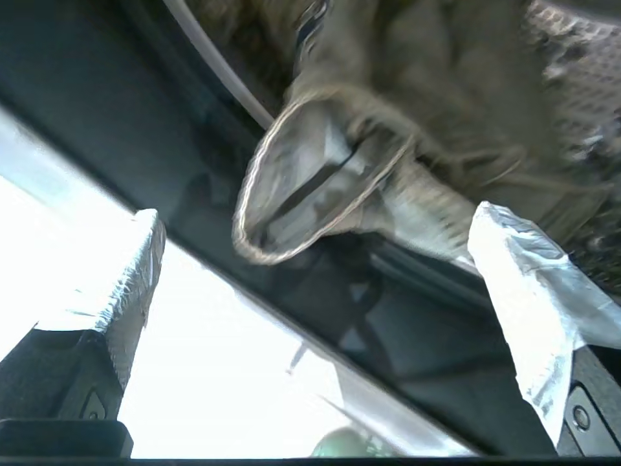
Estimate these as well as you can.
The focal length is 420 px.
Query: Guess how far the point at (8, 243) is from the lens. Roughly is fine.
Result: About 551 mm.
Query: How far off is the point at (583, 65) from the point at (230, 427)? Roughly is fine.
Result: My estimate is 609 mm.
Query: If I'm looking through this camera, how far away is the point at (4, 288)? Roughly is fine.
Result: I'd say 545 mm.
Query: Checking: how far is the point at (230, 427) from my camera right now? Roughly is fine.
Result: Around 597 mm.
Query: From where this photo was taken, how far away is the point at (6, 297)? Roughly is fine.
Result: Close to 545 mm.
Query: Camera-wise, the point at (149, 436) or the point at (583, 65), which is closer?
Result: That would be the point at (583, 65).
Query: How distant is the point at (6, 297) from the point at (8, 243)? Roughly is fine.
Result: About 75 mm, straight-line.
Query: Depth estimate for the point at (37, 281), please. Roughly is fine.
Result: Approximately 556 mm.
